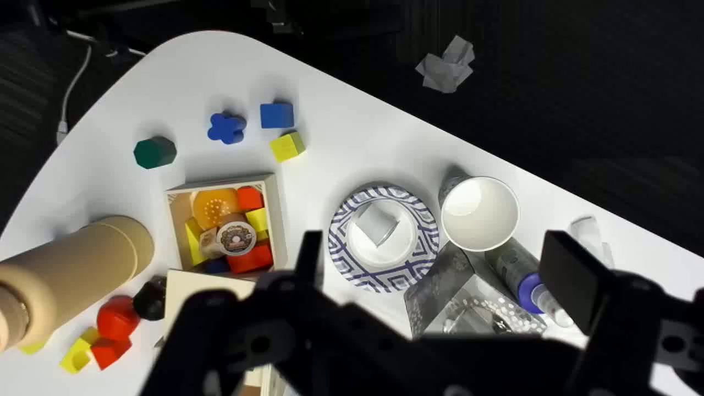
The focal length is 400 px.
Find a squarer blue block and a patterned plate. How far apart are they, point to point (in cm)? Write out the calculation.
Squarer blue block: pixel (277, 111), depth ≈ 49.6 cm
Patterned plate: pixel (389, 279), depth ≈ 57.1 cm
Offset in the image plane ≈ 26.5 cm
Depth offset = 57.1 - 49.6 = 7.5 cm
Distance = sqrt(offset in the image plane^2 + depth offset^2) = sqrt(26.5^2 + 7.5^2) = 27.5 cm
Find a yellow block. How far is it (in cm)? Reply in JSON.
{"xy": [287, 146], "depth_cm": 50.4}
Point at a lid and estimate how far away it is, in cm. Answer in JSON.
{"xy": [13, 309], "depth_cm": 38.3}
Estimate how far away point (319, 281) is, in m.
0.136
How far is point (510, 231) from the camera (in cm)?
48.2
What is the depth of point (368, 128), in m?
0.556
